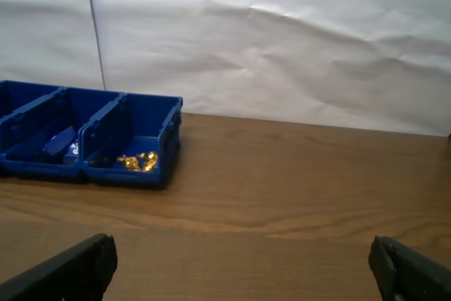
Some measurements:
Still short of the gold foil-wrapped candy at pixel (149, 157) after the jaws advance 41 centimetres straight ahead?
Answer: no
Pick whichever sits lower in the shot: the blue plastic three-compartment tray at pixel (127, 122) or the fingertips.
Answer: the fingertips
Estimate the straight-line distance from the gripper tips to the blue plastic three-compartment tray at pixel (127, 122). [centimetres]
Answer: 41.4
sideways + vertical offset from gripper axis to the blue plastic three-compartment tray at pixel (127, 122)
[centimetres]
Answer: left 20.4 / down 9.7
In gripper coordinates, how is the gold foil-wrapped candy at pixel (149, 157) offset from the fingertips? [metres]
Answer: left 0.152 / down 0.130 / forward 0.289
